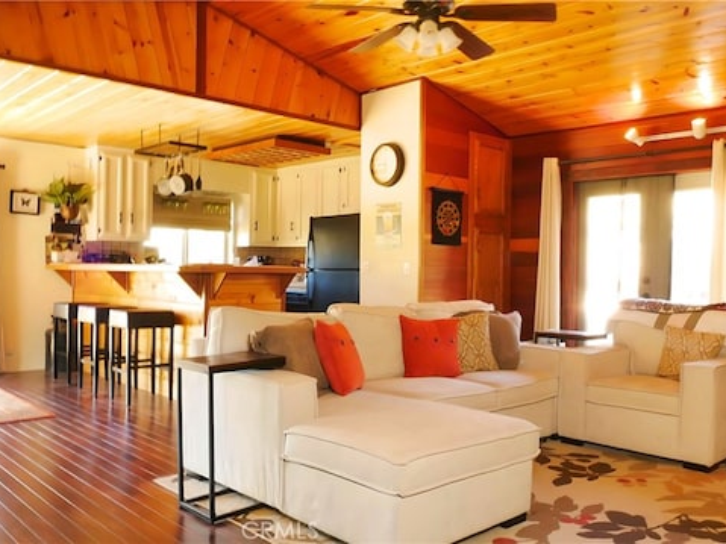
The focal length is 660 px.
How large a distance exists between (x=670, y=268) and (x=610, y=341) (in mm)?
1181

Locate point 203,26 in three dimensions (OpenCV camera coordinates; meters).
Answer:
(-1.15, -1.77, 4.77)

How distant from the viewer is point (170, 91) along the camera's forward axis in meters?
4.71

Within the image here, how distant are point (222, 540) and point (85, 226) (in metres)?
5.50

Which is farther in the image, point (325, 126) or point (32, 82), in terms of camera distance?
point (325, 126)

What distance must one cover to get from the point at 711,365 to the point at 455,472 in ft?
6.54

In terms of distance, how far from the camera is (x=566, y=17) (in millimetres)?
4177

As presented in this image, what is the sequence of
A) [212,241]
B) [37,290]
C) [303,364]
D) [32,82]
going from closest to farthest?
[303,364]
[32,82]
[37,290]
[212,241]

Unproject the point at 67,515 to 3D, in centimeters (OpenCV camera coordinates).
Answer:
(-131, 108, 294)

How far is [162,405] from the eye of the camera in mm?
5208

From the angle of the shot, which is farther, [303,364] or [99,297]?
[99,297]

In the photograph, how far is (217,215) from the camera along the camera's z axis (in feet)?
27.3

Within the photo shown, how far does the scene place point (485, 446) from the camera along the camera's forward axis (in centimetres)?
267

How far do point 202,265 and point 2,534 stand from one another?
2.65 m

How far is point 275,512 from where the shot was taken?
2953 mm

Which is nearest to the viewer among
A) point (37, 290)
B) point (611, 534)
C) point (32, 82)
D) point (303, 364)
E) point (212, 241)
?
point (611, 534)

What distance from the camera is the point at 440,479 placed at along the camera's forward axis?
2.49m

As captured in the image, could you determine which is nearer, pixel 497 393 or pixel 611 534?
pixel 611 534

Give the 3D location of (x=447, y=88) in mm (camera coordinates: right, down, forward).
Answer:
(718, -1550, 5526)

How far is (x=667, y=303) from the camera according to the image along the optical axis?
4542mm

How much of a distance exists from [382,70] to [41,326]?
460 cm

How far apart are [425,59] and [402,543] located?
148 inches

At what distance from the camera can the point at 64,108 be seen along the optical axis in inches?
223
